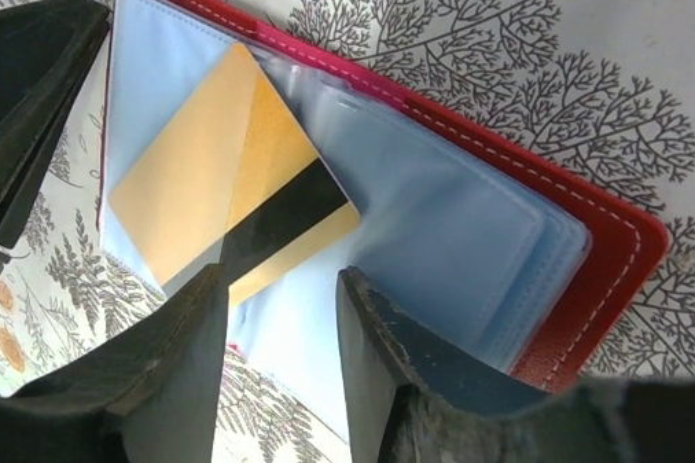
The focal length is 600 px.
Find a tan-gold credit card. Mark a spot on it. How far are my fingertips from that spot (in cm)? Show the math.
Where the fingertips would meet: pixel (281, 280), depth ≈ 14.9 cm
Tan-gold credit card: pixel (228, 197), depth ≈ 16.7 cm
Forward = object depth - fingertip depth = 16.7 - 14.9 = 1.8 cm
Right of the fingertips ≈ -1.5 cm
Down from the fingertips ≈ -2.1 cm
Straight-line distance = √(forward² + right² + down²) = √(1.8² + (-1.5)² + (-2.1)²) = 3.1 cm
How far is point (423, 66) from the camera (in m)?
0.128
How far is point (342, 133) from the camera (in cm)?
14.2
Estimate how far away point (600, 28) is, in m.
0.105
